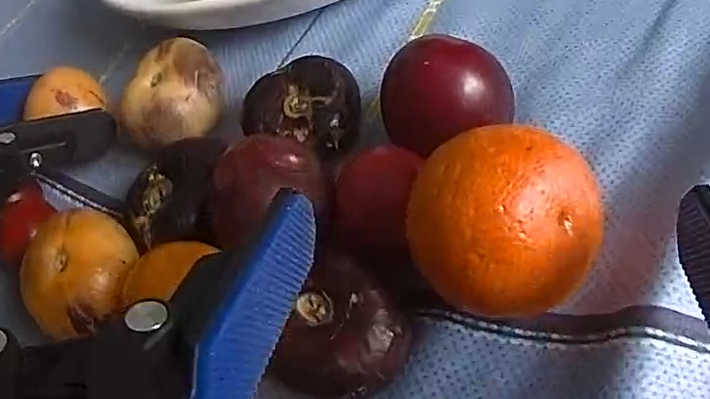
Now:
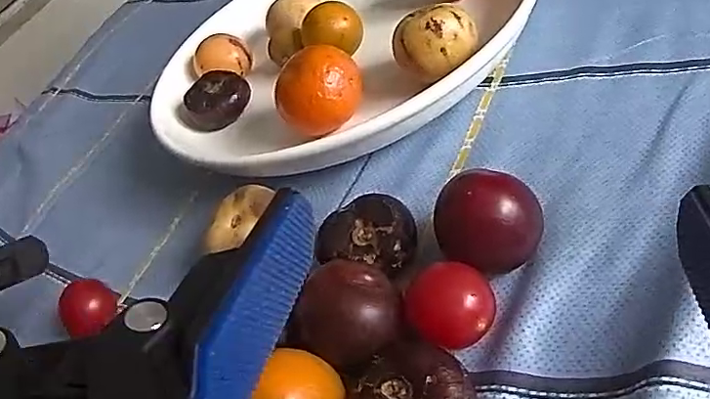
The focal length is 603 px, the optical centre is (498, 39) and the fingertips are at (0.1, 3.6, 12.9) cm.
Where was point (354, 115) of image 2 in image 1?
out of view
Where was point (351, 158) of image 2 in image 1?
[296, 14]
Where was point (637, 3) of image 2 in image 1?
out of view
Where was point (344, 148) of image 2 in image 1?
out of view
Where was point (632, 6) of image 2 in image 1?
out of view
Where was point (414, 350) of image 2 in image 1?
[341, 258]
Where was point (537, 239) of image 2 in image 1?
[505, 126]
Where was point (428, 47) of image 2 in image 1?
out of view
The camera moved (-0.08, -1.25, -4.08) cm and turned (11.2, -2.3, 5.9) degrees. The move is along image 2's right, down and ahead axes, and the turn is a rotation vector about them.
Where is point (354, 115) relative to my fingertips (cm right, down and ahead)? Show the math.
In image 1: out of view, so can't triangulate
Depth by eye ≈ 30.9 cm
Right of the camera ≈ -7.6 cm
Down from the camera ≈ 4.0 cm
Offset = (right, down, depth) - fingertips = (-7.6, 4.0, 30.9) - (0.1, 3.6, 12.9) = (-7.7, 0.4, 18.0) cm
Between the fingers? no
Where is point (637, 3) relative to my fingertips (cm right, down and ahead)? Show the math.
In image 1: out of view, so can't triangulate
Depth by eye ≈ 33.9 cm
Right of the camera ≈ 8.0 cm
Down from the camera ≈ -2.1 cm
Offset = (right, down, depth) - fingertips = (8.0, -2.1, 33.9) - (0.1, 3.6, 12.9) = (7.9, -5.7, 21.0) cm
Between the fingers? no
